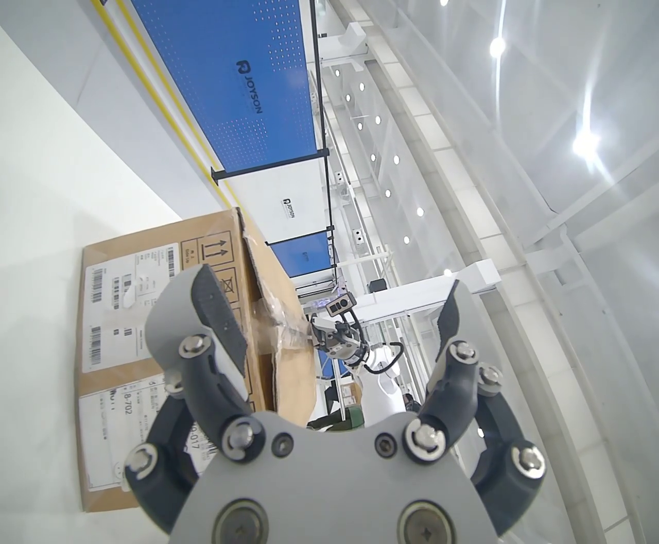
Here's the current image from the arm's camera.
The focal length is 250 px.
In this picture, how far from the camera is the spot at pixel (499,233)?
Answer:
The camera is 743.7 centimetres from the spot at pixel (499,233).
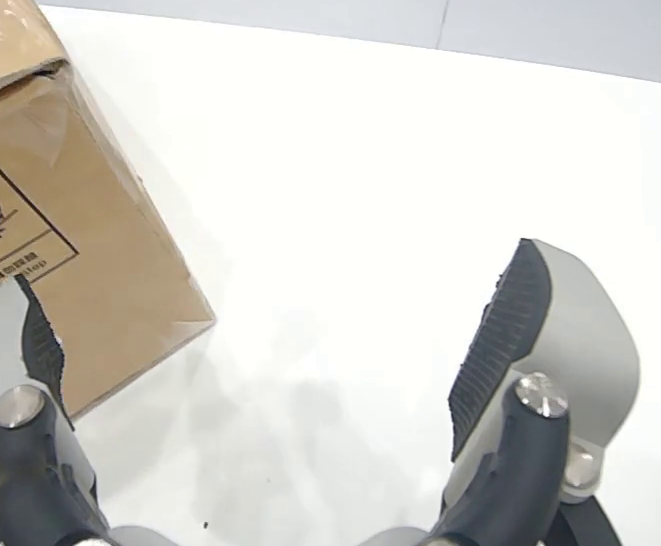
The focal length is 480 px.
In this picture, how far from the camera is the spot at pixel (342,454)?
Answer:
The camera is 22.6 centimetres from the spot at pixel (342,454).
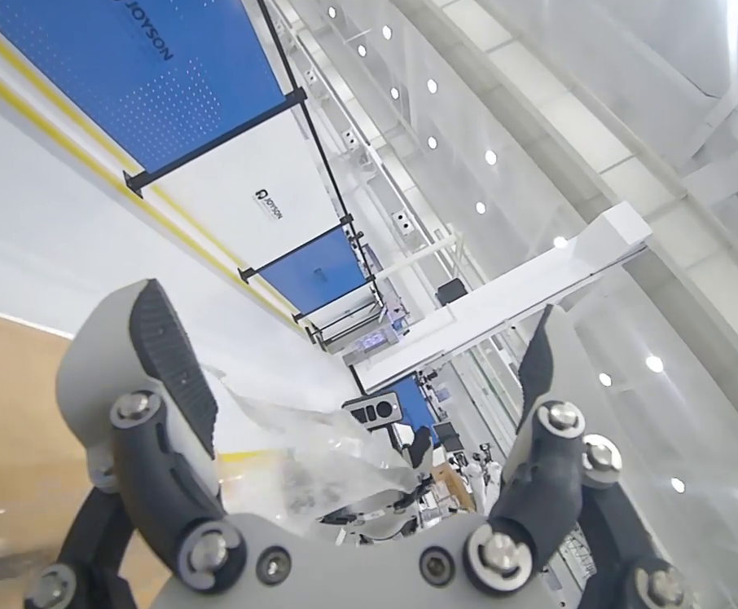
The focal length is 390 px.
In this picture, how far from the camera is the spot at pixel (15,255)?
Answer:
The camera is 118.6 centimetres from the spot at pixel (15,255).
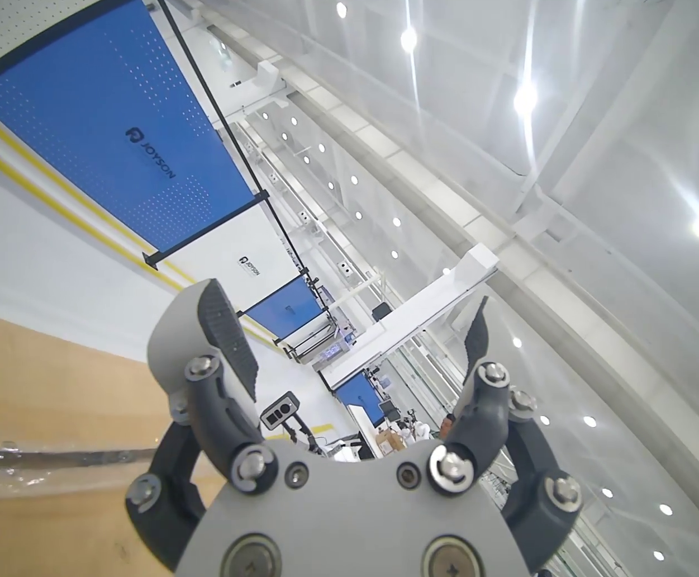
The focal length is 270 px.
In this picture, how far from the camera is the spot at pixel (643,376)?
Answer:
The camera is 534.8 centimetres from the spot at pixel (643,376).
